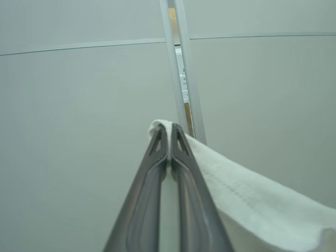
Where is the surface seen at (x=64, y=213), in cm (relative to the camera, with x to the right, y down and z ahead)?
(-33.1, 28.0, 54.2)

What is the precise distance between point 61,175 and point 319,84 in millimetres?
1033

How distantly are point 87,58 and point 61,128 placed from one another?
248 mm

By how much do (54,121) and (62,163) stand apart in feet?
0.460

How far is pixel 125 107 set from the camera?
584mm

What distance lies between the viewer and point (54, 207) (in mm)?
538

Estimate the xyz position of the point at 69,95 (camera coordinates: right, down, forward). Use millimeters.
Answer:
(-328, -104, 558)

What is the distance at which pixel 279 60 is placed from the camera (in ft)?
2.225

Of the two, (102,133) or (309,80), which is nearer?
(102,133)

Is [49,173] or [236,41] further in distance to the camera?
[236,41]

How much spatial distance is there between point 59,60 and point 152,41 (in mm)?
326

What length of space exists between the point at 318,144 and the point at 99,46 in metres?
0.912

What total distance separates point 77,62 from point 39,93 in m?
0.161

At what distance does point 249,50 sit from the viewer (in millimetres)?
660

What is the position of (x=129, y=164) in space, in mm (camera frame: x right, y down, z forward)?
(-128, 127, 579)

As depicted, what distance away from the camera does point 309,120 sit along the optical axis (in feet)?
2.259

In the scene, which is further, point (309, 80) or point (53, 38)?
point (309, 80)

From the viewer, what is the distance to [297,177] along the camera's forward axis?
666mm

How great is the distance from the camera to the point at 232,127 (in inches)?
25.04

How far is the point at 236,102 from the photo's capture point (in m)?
0.643

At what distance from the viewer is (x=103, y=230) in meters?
0.556
